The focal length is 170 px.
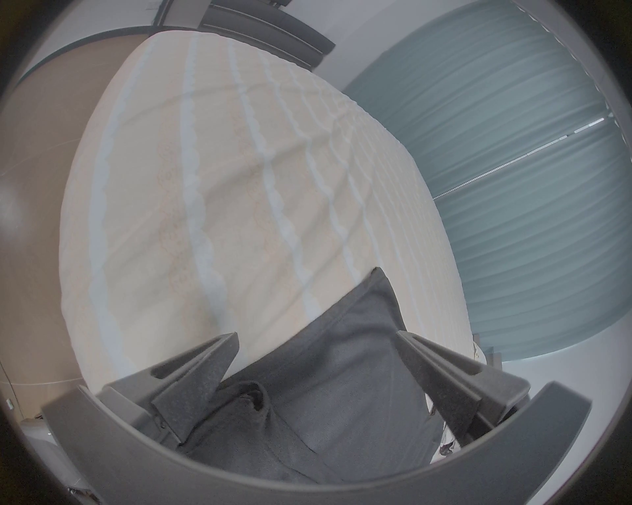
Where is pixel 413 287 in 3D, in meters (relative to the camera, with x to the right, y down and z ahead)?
(0.202, 0.070, 0.318)

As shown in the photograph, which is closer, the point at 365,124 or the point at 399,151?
the point at 365,124

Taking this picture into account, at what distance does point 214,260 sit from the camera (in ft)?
0.367

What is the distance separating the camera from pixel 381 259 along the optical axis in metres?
0.259

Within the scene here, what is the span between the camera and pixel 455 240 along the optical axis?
4.053 feet

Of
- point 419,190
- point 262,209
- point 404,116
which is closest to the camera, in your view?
point 262,209

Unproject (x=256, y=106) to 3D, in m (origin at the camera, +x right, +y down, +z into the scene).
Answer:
(-0.080, -0.201, 0.182)

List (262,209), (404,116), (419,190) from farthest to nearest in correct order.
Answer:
(404,116) → (419,190) → (262,209)

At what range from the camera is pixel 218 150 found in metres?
0.132

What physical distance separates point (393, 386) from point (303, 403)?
15.5 centimetres

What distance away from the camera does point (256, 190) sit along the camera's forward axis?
0.489 ft

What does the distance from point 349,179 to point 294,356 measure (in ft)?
0.846

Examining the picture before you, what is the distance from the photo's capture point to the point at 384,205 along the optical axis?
333mm

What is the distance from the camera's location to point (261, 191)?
0.153 meters

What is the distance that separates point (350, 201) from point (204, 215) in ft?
0.634

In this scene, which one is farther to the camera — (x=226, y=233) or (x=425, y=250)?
(x=425, y=250)

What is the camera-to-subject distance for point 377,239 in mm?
267

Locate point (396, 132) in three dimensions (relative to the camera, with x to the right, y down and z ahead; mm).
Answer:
(814, -1220, 1399)

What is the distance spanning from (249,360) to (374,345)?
146mm

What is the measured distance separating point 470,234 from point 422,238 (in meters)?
1.206

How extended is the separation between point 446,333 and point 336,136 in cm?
62.3

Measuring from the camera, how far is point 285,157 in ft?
0.605

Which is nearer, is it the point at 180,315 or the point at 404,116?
the point at 180,315
